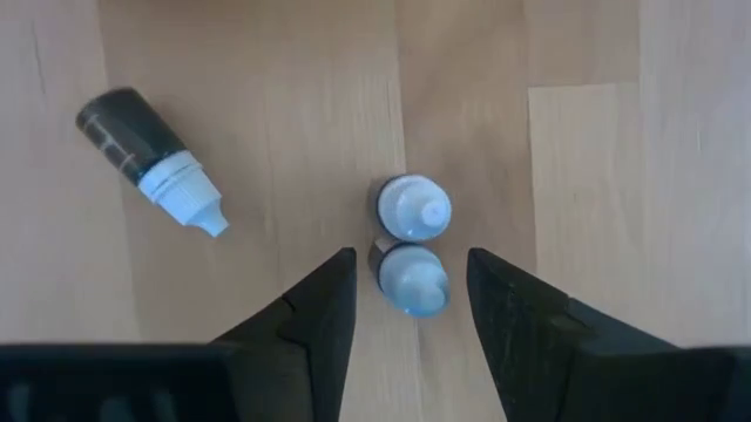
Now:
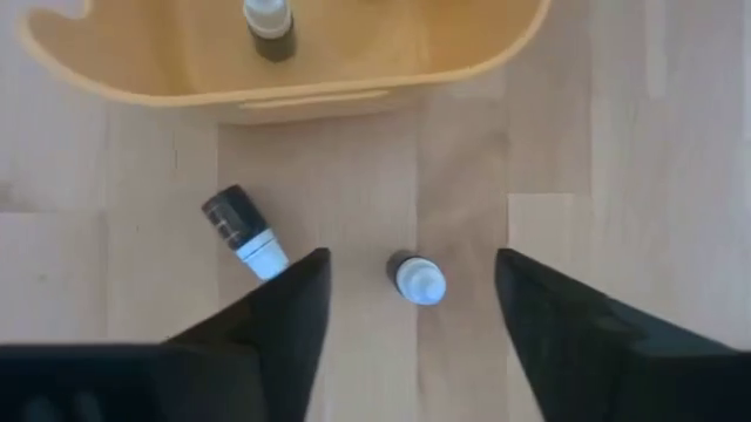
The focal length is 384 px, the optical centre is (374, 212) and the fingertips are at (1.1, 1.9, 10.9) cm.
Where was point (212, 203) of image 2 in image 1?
[89, 113]
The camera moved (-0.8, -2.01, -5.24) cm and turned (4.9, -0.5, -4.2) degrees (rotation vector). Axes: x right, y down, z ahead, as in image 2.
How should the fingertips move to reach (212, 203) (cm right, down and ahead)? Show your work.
In image 1: (89, 113)
Lens distortion: small
Corrected for the turn = (89, 113) rotated by (-4.9, 0.5, 4.2) degrees = (106, 128)
Shift in x = 106 - 212 = -106 px
Pixels from centre = 106 - 374 = -268 px
Depth = (focal length * move right - pixels from centre * move ahead) / shift = (384 * (-0.8) - (-268) * (-5.24)) / (-106) = (-307.2 - 1404.32) / (-106) = -1711.52 / (-106) = 16.1 cm
Right of the camera = (x - centre x) * depth / focal length = (212 - 374) * 16.1 / 384 = -6.8 cm
Down from the camera = (y - centre y) * depth / focal length = (203 - 212) * 16.1 / 384 = -0.4 cm
From the fingertips = (right, down, depth) - fingertips = (-6.8, -0.4, 16.1) - (1.1, 1.9, 10.9) = (-7.9, -2.3, 5.2) cm
Is that point where the fingertips would close? no
